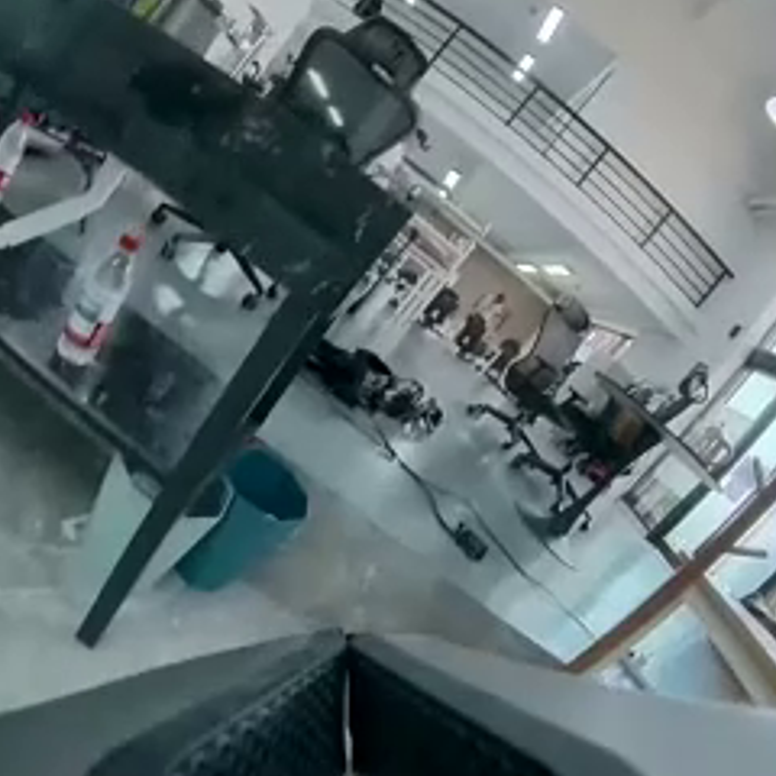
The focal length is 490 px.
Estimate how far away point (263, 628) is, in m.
1.064
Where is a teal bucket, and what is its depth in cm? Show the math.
Position in the image: (211, 567)
Edge pixels: (182, 577), (290, 469)
Size in pixels = sqrt((290 - 182)^2 + (577 - 469)^2) = 153 px
Real size: about 34.2 cm
Depth = focal length * real size / size in pixels = 490 * 34.2 / 153 = 109.5 cm
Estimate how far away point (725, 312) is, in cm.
534.4
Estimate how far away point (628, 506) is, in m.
5.533
